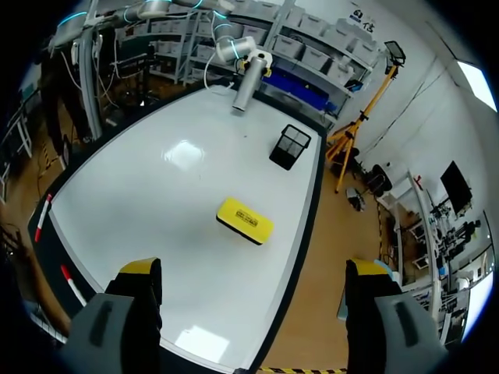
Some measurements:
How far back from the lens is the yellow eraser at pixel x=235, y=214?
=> 12.3 inches
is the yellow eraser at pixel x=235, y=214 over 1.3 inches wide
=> yes
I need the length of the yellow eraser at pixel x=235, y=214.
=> 4.2 inches
